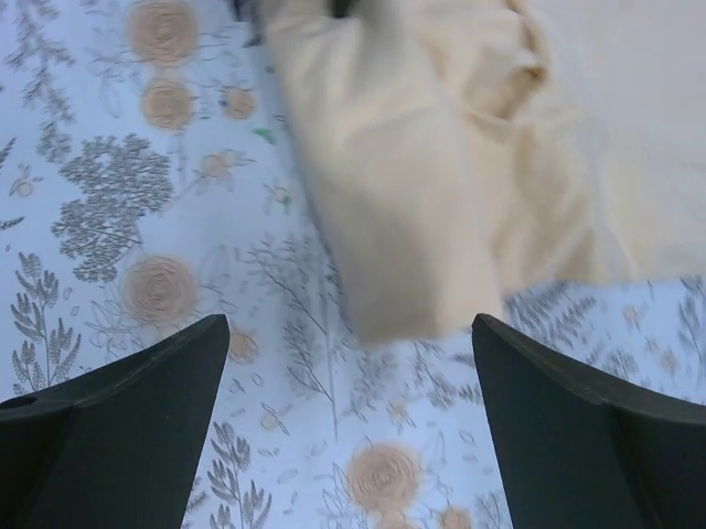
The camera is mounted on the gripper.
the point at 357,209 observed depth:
225 millimeters.
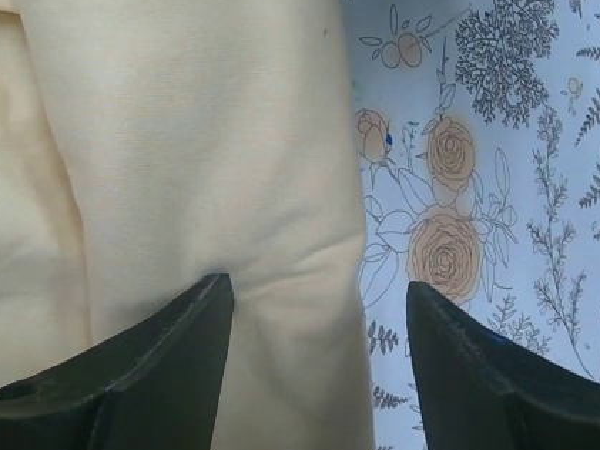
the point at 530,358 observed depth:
92 millimeters.
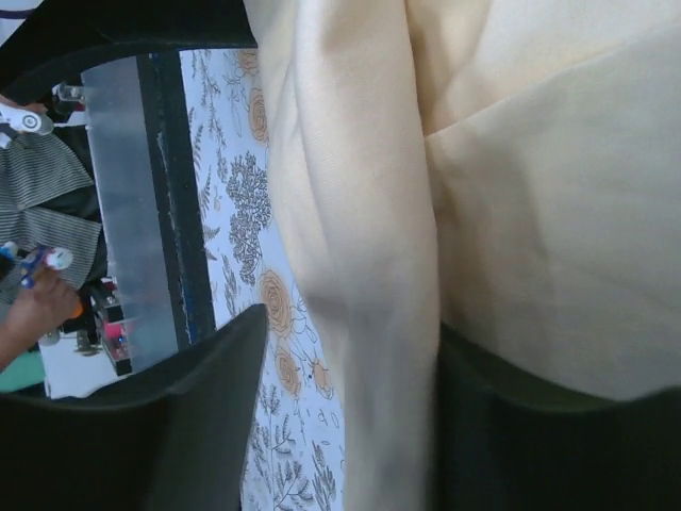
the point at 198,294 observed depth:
365 millimeters.
